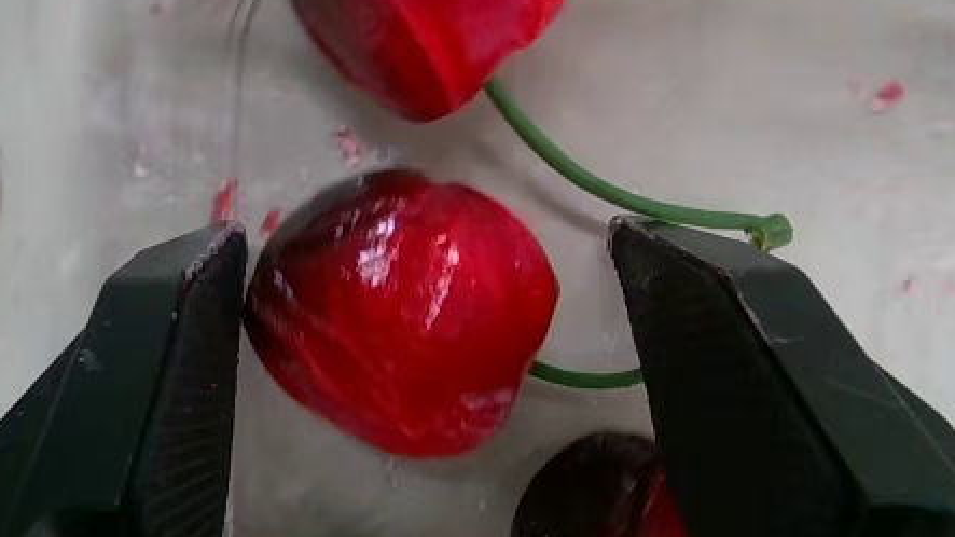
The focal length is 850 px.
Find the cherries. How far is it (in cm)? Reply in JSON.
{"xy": [399, 307], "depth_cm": 8.1}
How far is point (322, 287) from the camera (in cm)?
8.3
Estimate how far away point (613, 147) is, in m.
0.104
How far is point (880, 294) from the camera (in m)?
0.102
